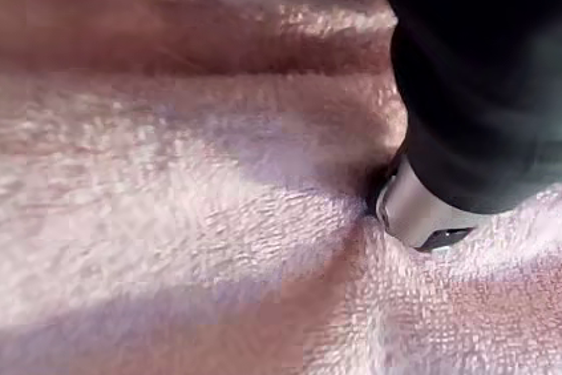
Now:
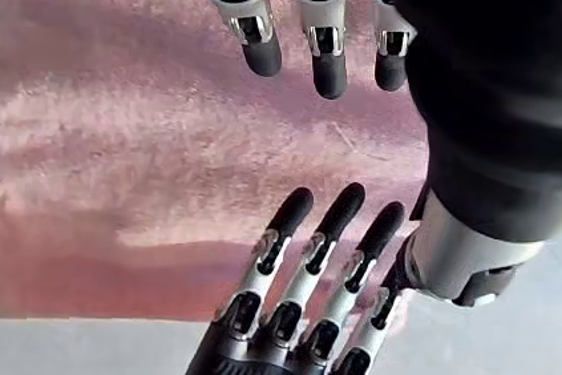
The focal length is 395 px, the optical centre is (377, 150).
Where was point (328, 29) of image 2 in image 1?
moved
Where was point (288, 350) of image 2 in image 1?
moved
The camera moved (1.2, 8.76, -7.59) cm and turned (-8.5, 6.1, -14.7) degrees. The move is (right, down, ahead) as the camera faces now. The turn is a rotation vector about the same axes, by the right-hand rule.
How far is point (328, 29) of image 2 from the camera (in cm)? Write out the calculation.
Same point in image 1: it moved, so can't triangulate
Estimated depth ≈ 16.1 cm
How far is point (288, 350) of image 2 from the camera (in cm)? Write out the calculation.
Same point in image 1: it moved, so can't triangulate
Estimated depth ≈ 16.5 cm
